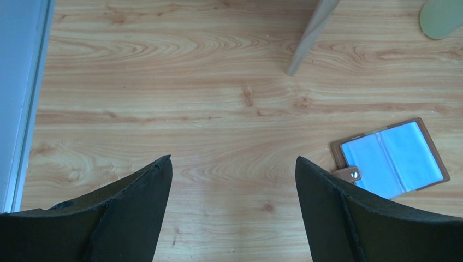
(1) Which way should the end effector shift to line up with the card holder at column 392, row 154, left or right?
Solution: right
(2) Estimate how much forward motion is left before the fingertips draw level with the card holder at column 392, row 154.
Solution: 118mm
